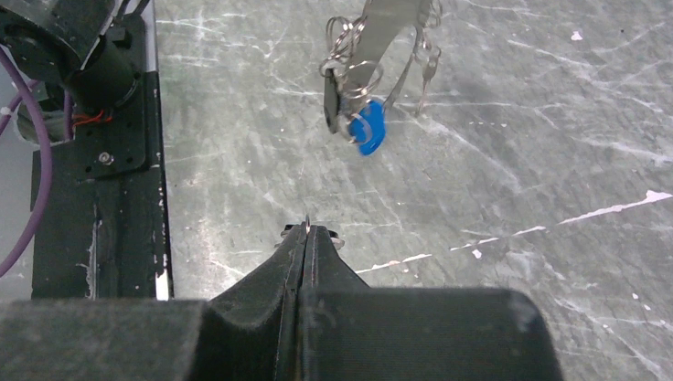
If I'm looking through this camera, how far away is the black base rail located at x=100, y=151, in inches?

Around 14.8 in.

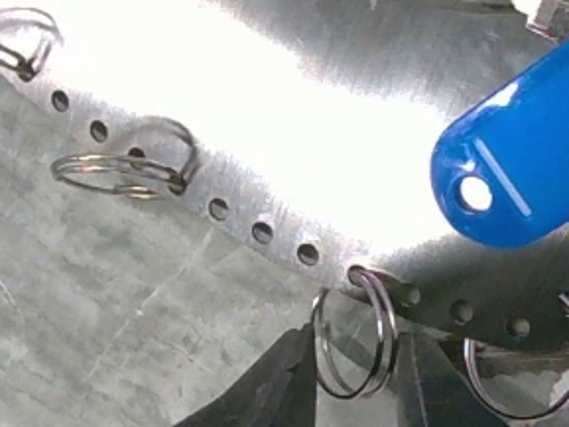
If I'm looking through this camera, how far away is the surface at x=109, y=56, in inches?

Around 6.4 in.

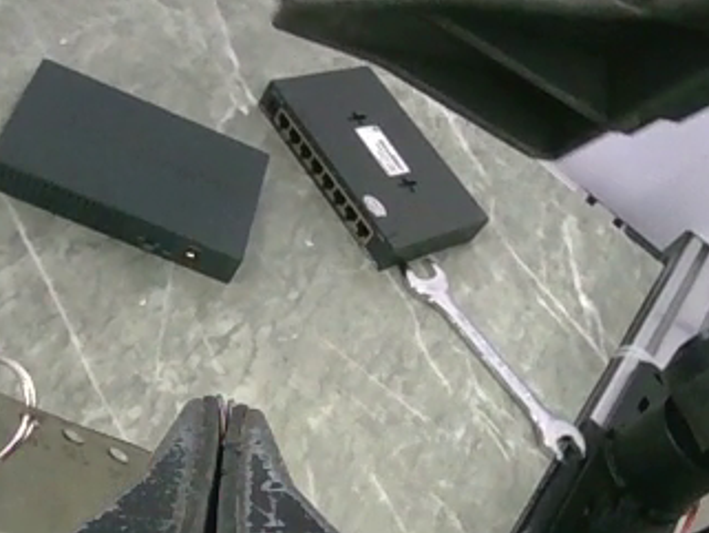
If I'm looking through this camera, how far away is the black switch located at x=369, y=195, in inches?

Around 26.0 in.

